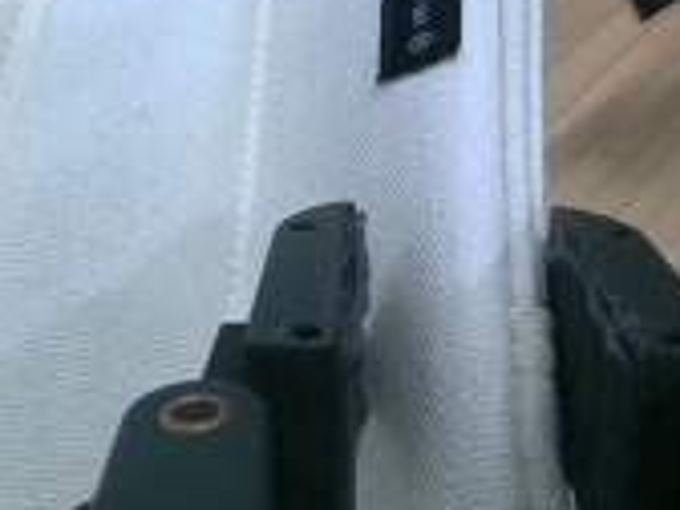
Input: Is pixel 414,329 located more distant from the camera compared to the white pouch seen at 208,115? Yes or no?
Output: No
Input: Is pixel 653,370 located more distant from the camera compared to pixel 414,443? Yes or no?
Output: No
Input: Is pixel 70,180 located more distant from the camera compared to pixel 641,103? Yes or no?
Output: No
